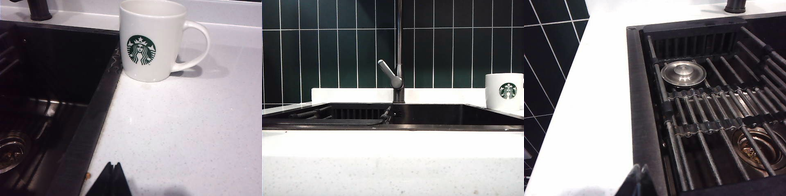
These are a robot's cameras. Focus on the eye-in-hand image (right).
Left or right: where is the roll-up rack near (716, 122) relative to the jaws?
right
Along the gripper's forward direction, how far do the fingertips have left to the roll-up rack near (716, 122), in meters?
0.157 meters
